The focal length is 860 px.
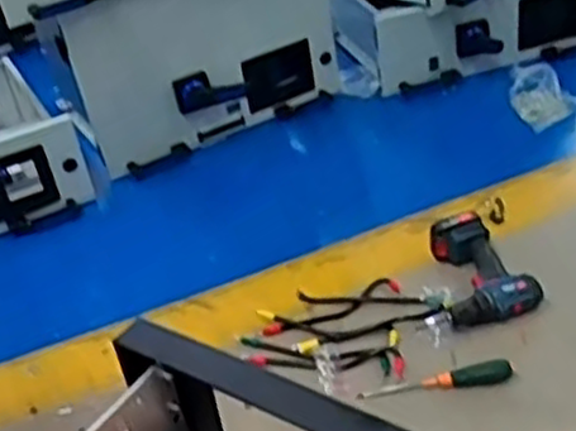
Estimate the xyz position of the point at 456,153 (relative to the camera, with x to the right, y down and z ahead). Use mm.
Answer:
(370, -136, 1878)

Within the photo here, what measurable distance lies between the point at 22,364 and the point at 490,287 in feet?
2.420

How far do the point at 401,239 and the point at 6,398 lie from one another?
700 millimetres

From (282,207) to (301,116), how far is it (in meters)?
0.319

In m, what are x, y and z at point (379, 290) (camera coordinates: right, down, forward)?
(0.150, 0.123, 1.403)

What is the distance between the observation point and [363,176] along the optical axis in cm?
165.8

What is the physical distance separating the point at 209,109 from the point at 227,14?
0.658ft

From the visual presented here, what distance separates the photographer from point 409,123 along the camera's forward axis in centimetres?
192.6

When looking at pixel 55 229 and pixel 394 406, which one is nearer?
pixel 394 406

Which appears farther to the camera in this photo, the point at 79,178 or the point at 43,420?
the point at 79,178

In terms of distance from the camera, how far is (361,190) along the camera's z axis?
165.5 centimetres

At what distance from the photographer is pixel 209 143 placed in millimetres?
1872

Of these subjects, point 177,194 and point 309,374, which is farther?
point 177,194

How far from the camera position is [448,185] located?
189.3cm

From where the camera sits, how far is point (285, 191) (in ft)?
5.758

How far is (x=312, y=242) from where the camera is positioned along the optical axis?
5.528 ft

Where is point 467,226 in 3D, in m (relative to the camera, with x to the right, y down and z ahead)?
(0.301, 0.019, 1.424)

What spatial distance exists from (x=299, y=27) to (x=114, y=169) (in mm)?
510

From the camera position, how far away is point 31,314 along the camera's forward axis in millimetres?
1726

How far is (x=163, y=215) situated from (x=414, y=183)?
559mm

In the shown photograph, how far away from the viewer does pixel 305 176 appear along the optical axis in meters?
1.733
